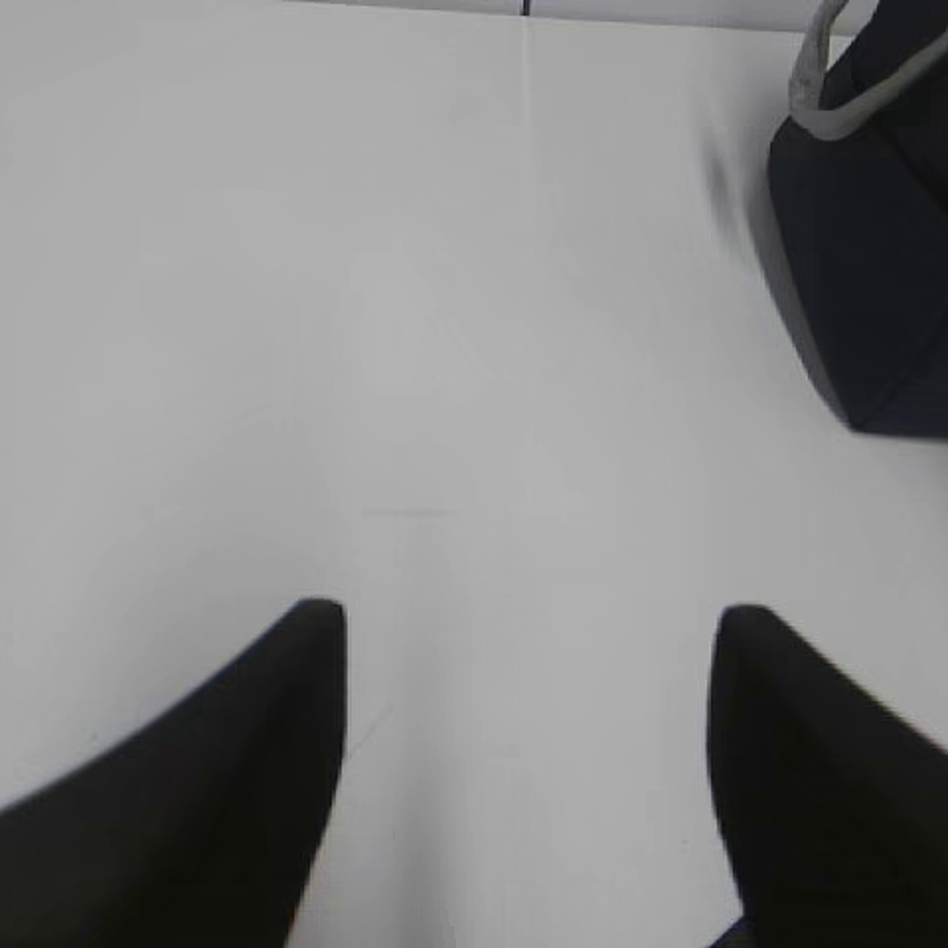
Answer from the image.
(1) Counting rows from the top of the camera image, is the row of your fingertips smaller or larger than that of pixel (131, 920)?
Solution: smaller
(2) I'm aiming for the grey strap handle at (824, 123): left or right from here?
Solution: right
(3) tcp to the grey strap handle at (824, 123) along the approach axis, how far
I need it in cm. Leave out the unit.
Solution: 41
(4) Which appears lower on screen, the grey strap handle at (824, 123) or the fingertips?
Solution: the fingertips
